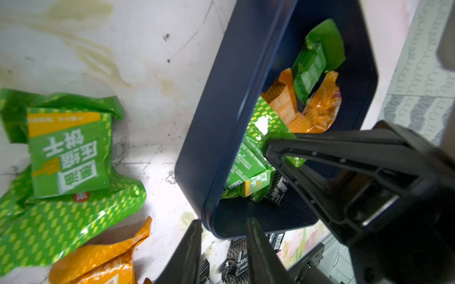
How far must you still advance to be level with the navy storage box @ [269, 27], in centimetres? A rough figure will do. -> approximately 4 centimetres
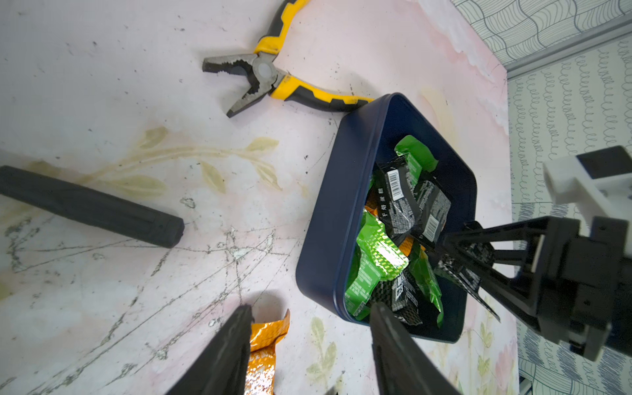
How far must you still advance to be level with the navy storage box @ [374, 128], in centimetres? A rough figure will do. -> approximately 13 centimetres
